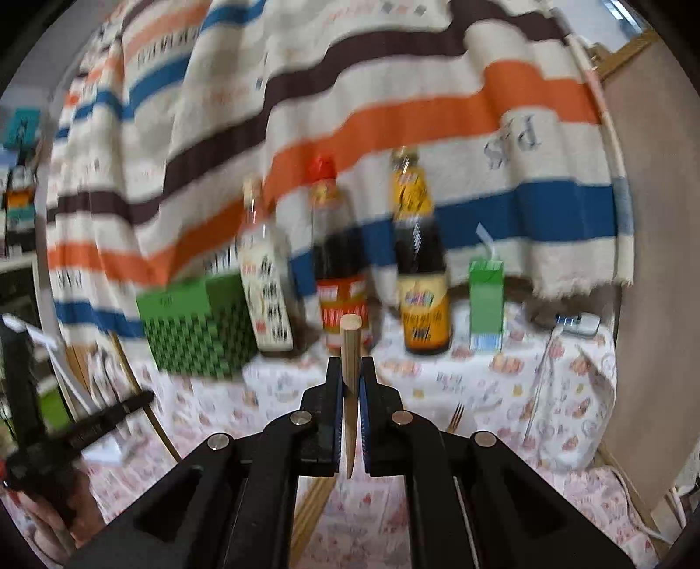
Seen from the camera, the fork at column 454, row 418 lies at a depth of 10.8 inches.
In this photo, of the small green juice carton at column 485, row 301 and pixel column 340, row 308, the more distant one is pixel column 340, row 308.
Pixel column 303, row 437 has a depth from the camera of 2.9 inches.
